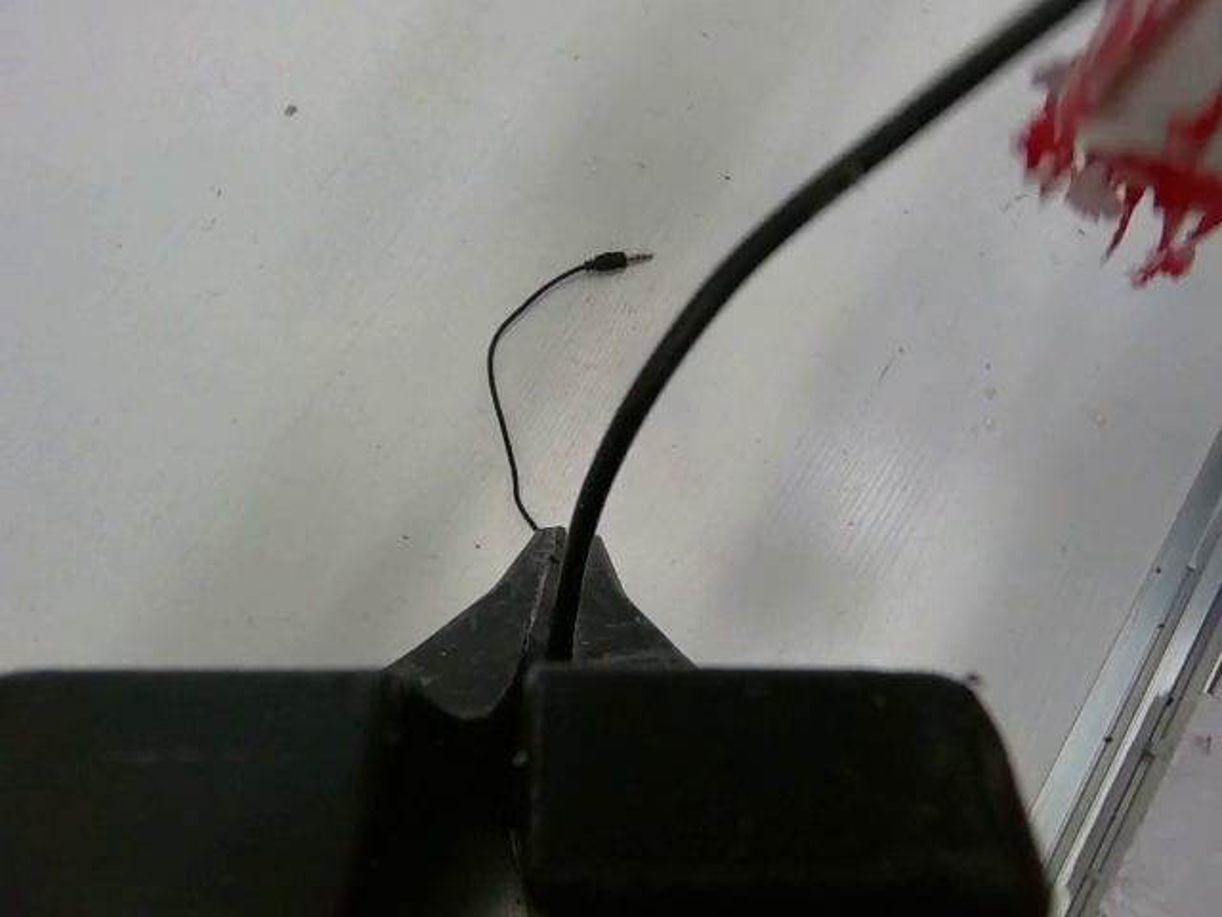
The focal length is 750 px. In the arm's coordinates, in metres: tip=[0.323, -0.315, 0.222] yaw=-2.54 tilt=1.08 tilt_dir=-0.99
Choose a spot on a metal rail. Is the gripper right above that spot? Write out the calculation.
Metal rail: at (1146, 650)
Spot straight below the gripper: (579, 584)
Offset right in the image ≈ 0.267 m
Offset up in the image ≈ -0.032 m
Image right, in the arm's axes = (cos(yaw), sin(yaw)) = (cos(-2.54), sin(-2.54)) = (-0.824, -0.566)
Image up, in the arm's axes = (-sin(yaw), cos(yaw)) = (0.566, -0.824)
Move = offset right × image right + offset up × image up = 0.267 × (-0.824, -0.566) + (-0.032) × (0.566, -0.824) = (-0.238, -0.125) m
New position = tip + move = (0.323, -0.315) + (-0.238, -0.125) = (0.085, -0.440) m
Length of the move = √((-0.238)² + (-0.125)²) = 0.269 m
Lined up (within 0.02 m)? 0.269 ≥ 0.02, so no
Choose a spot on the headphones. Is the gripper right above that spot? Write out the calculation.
Headphones: at (610, 262)
Spot straight below the gripper: (579, 584)
Offset right in the image ≈ 0.015 m
Offset up in the image ≈ 0.156 m
Image right, in the arm's axes = (cos(yaw), sin(yaw)) = (cos(-2.54), sin(-2.54)) = (-0.824, -0.566)
Image up, in the arm's axes = (-sin(yaw), cos(yaw)) = (0.566, -0.824)
Move = offset right × image right + offset up × image up = 0.015 × (-0.824, -0.566) + 0.156 × (0.566, -0.824) = (0.076, -0.137) m
New position = tip + move = (0.323, -0.315) + (0.076, -0.137) = (0.399, -0.452) m
Length of the move = √(0.076² + (-0.137)²) = 0.157 m
Lined up (within 0.02 m)? 0.157 ≥ 0.02, so no
